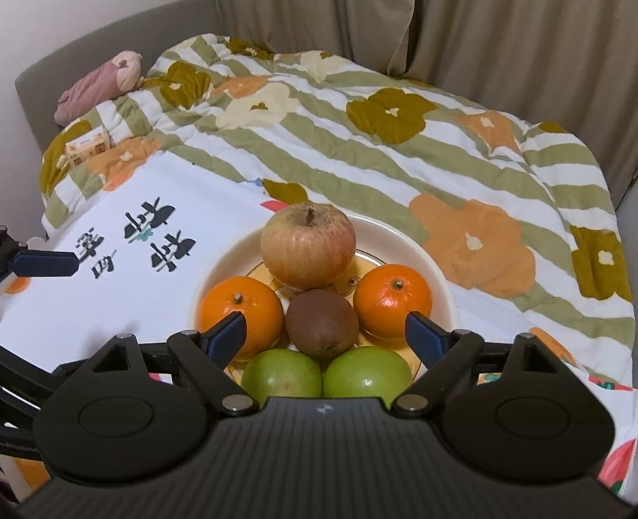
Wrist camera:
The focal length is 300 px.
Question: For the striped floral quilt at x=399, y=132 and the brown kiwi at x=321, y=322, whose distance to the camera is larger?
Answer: The striped floral quilt

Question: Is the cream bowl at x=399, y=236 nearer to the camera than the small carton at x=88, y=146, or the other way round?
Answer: The cream bowl

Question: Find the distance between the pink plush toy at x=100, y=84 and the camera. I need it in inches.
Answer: 28.9 inches

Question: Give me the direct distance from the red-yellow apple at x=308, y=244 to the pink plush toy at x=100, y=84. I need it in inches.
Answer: 44.3 inches

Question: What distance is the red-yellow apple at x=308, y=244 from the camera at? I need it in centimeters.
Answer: 20.6 centimeters

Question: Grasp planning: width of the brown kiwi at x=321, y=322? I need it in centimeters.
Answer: 4.6 centimeters

